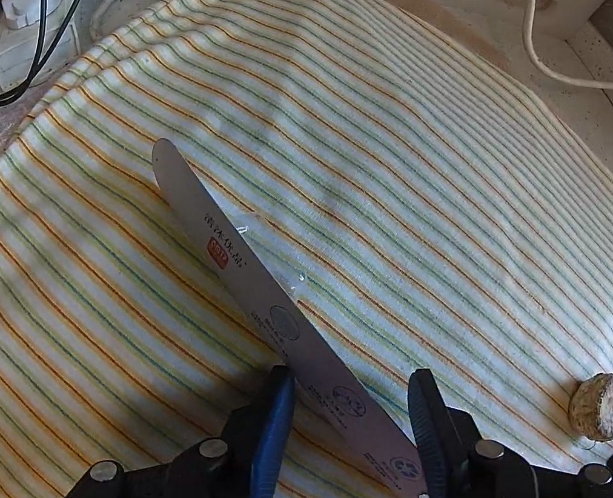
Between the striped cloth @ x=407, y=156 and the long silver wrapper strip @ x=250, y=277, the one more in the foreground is the long silver wrapper strip.
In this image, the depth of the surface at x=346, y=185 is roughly 15.8 centimeters.
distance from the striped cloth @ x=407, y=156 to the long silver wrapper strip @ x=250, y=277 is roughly 10.0 centimeters
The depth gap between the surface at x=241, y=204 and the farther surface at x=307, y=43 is 3.6 centimeters.
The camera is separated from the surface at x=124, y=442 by 10.5 centimeters.
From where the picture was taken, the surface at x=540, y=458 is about 13.0 centimeters away.
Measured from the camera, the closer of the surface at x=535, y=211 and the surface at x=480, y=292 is the surface at x=480, y=292.
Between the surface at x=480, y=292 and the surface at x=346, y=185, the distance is 7.7 centimeters.
